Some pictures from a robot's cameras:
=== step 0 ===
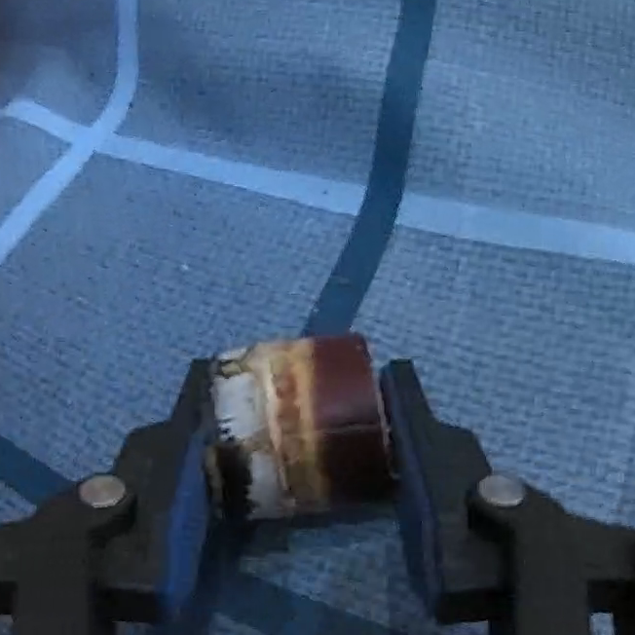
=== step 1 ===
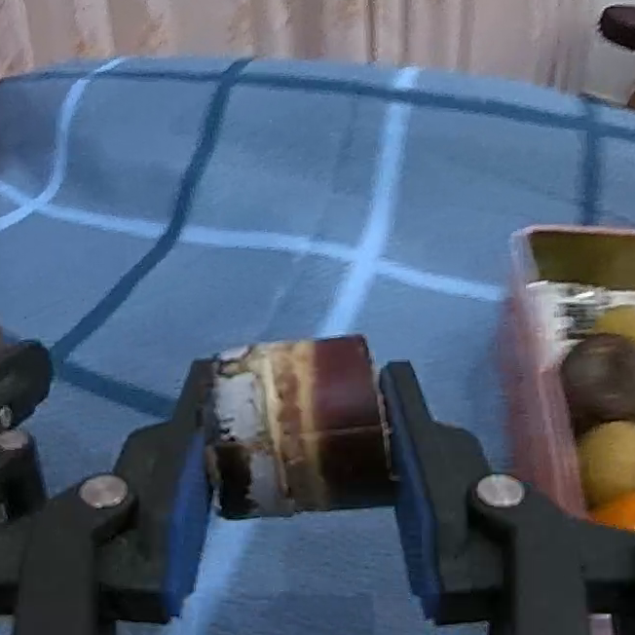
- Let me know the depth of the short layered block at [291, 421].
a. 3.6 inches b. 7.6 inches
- a. 3.6 inches
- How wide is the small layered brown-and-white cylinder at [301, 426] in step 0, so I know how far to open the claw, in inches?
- 1.2 inches
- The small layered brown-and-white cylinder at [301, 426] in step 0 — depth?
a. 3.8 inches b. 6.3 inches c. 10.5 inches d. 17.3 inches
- a. 3.8 inches
